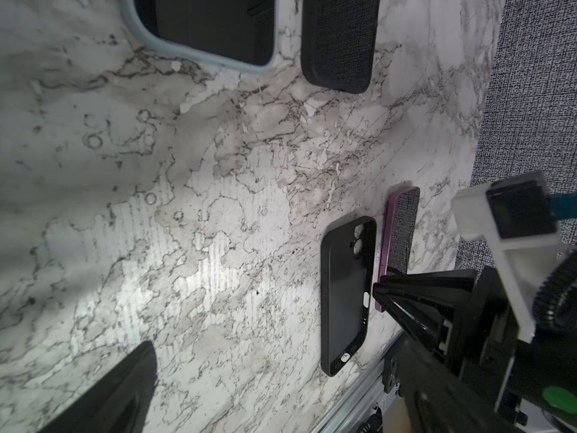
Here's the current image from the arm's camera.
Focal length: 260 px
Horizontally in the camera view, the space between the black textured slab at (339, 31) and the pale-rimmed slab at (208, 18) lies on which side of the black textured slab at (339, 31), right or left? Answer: left
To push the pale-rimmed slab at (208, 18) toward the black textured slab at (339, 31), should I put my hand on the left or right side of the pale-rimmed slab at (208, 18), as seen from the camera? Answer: left
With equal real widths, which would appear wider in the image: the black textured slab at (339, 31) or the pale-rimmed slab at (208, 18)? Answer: the pale-rimmed slab
